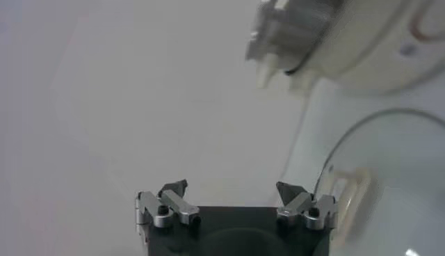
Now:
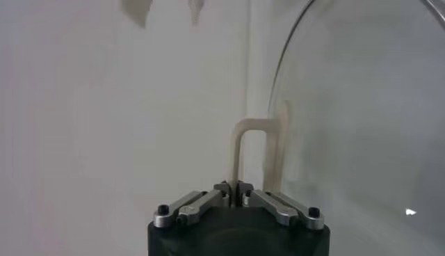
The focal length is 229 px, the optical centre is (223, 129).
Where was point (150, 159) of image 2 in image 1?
[205, 168]
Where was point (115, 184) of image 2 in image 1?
[171, 179]
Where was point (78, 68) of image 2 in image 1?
[176, 84]
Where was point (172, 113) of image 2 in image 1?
[234, 136]
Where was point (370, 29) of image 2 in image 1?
[417, 142]
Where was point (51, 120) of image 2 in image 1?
[143, 116]
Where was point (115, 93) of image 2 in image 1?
[196, 109]
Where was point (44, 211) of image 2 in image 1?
[112, 183]
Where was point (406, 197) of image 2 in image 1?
[418, 246]
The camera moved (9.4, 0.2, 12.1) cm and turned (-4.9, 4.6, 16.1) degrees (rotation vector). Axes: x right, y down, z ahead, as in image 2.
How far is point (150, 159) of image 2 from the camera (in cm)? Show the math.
In image 1: (205, 168)
Lens distortion: small
Corrected for the turn = (205, 168) rotated by (4.9, -4.6, -16.1) degrees = (196, 155)
Disparity in x = 196 - 150 = 46 px
Pixels from centre = 196 - 223 = -27 px
Depth = (focal length × move right - pixels from centre × move ahead) / disparity = (229 × 9.4 - (-27) × 12.1) / 46 = (2152.6 - (-326.7)) / 46 = 2479.3 / 46 = 53.9 cm
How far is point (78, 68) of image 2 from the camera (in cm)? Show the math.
In image 1: (176, 84)
Lens distortion: small
Corrected for the turn = (176, 84) rotated by (4.9, -4.6, -16.1) degrees = (142, 80)
Disparity in x = 142 - 78 = 64 px
Pixels from centre = 142 - 223 = -81 px
Depth = (focal length × move right - pixels from centre × move ahead) / disparity = (229 × 9.4 - (-81) × 12.1) / 64 = (2152.6 - (-980.1)) / 64 = 3132.7 / 64 = 48.9 cm
